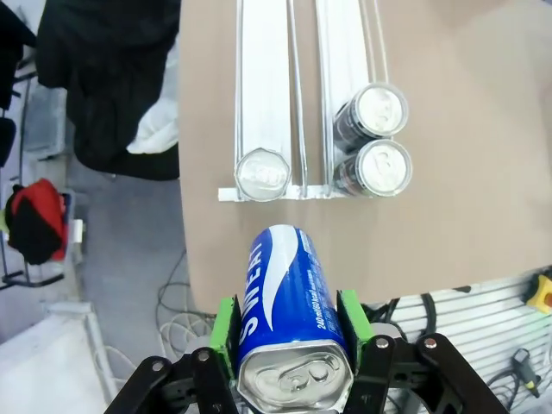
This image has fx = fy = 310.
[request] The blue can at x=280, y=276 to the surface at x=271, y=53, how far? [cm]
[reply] approx 37.6 cm
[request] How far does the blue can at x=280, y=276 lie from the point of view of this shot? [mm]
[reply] About 140 mm.
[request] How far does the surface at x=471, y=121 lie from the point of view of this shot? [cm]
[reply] About 42.4 cm.
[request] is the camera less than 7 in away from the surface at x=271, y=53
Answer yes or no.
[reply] no
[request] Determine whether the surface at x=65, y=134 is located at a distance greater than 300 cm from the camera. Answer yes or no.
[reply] no
